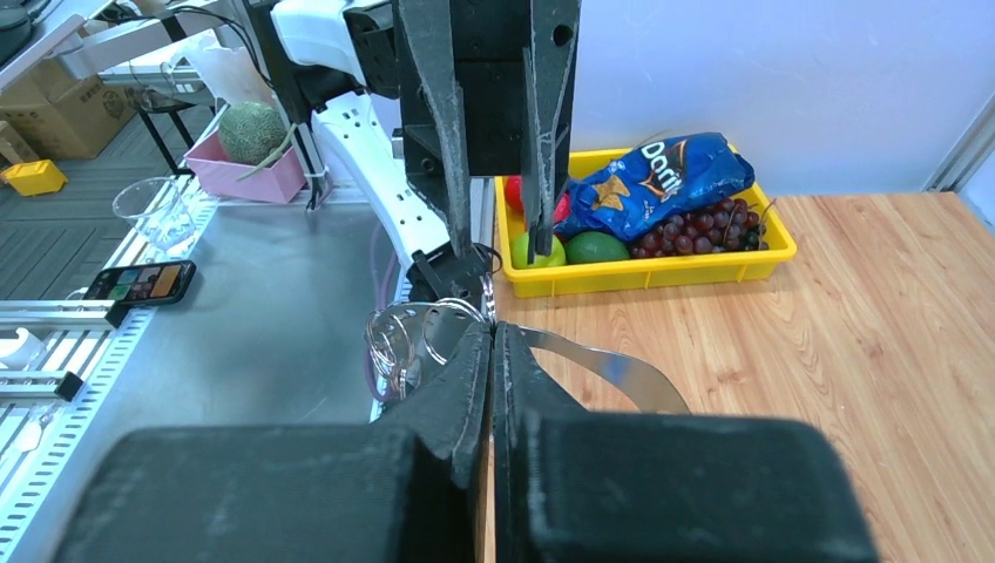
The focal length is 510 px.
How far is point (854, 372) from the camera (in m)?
0.576
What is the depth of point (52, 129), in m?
2.315
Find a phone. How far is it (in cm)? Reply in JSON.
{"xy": [143, 284], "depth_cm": 71.2}
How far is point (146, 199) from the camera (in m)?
0.748
